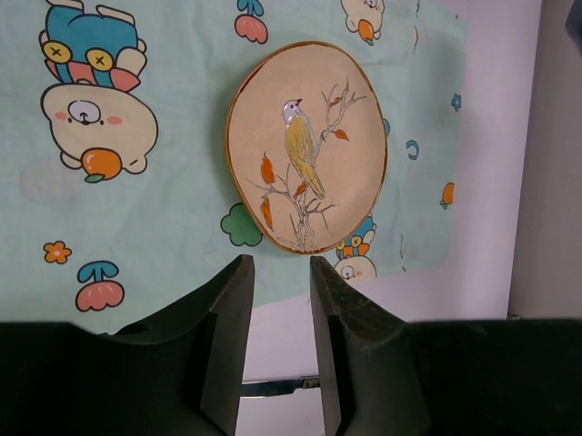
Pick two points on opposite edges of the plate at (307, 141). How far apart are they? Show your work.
Real span ≈ 19.4 cm
Opposite edges: (268, 57), (348, 235)
Apparent span = √((348 − 268)² + (235 − 57)²) = 195 px
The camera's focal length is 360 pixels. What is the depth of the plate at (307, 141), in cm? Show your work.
Depth = focal length × real span ÷ apparent span = 360 × 19.4 ÷ 195 = 35.8 cm
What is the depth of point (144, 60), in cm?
26.0
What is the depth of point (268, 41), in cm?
32.0
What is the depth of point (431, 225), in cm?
52.3
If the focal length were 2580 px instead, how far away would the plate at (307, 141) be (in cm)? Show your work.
Depth = focal length × real span ÷ apparent span = 2580 × 19.4 ÷ 195 = 256.7 cm
